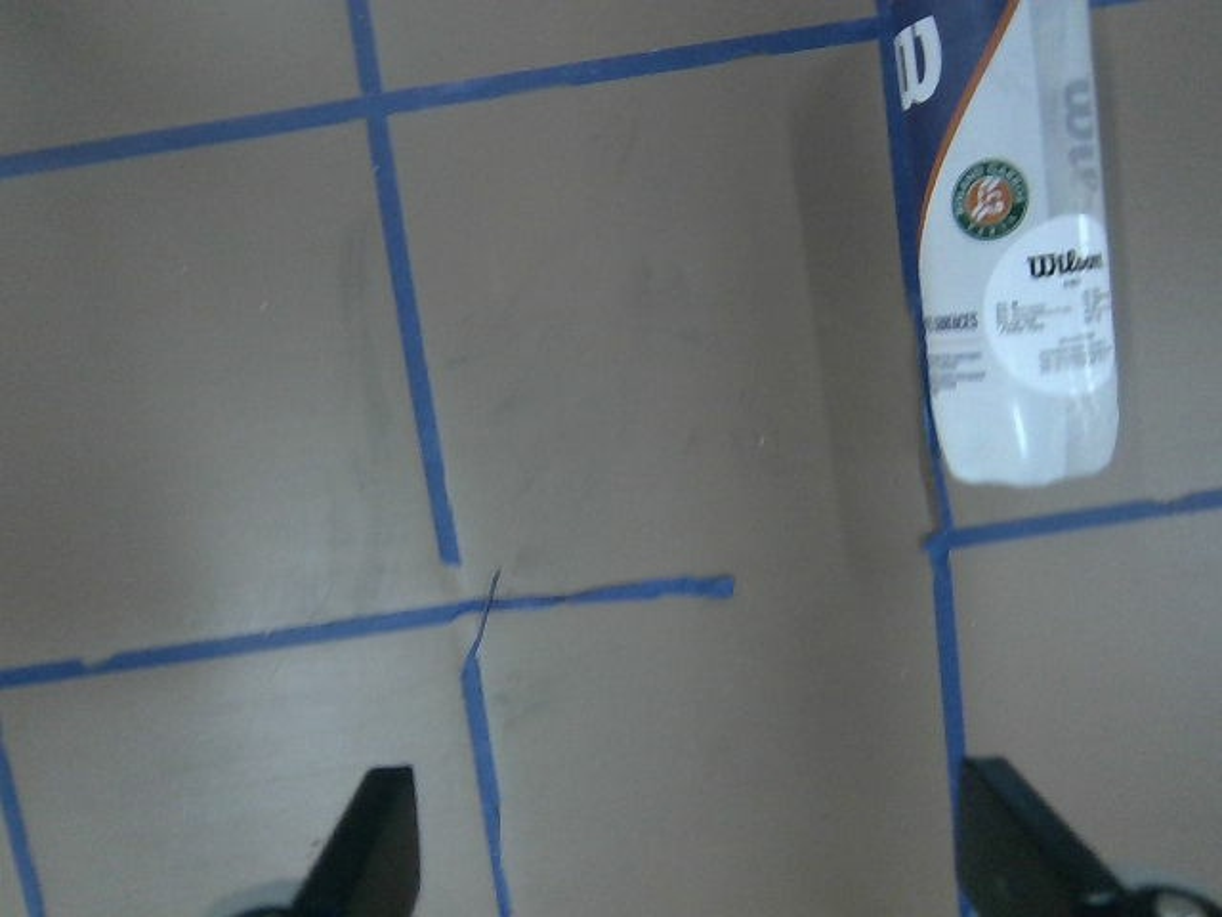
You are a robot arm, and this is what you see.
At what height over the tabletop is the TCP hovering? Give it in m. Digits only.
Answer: 0.274
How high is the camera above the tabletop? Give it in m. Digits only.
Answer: 0.424
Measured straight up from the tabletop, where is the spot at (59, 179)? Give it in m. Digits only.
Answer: 0.000
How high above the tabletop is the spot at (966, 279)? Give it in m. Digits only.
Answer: 0.056
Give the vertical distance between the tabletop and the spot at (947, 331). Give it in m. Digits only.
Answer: 0.047
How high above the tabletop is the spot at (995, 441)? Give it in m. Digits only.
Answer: 0.057
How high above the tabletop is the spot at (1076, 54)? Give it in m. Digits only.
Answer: 0.069
